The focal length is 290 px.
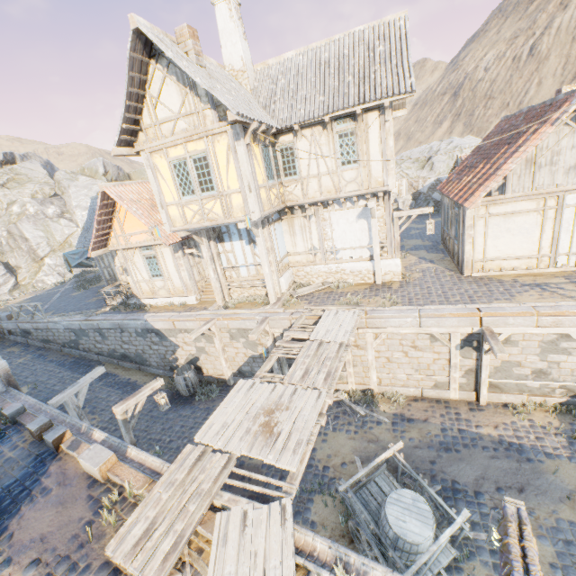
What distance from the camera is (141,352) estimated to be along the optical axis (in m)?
15.0

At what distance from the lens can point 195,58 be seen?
9320 mm

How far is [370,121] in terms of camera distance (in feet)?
34.9

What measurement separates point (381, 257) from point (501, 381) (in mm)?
6312

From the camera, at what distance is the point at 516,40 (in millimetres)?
54688

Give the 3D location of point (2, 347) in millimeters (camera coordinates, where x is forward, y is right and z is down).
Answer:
(17547, -17410, 3646)

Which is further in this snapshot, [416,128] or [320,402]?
[416,128]

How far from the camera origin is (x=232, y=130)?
927 centimetres

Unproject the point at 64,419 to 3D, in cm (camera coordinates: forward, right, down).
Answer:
(799, -621, 366)

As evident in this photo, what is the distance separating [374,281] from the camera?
1330cm

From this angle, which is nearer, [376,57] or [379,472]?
[379,472]

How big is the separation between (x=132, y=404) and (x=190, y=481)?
401 cm

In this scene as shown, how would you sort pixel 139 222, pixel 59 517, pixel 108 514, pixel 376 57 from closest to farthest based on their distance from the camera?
pixel 108 514
pixel 59 517
pixel 376 57
pixel 139 222

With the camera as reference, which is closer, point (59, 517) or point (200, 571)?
point (200, 571)

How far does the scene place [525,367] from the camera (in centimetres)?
928

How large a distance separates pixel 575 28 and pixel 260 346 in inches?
2778

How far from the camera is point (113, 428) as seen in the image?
39.2 ft

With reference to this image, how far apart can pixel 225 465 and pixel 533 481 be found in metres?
7.96

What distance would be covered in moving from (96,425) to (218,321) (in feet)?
22.1

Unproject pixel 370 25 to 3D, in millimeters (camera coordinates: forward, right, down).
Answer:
(11133, 3183, -10141)

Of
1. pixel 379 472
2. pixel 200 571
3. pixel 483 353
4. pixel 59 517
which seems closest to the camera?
pixel 200 571

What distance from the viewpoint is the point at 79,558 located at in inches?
183

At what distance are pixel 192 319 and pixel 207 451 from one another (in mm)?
7853
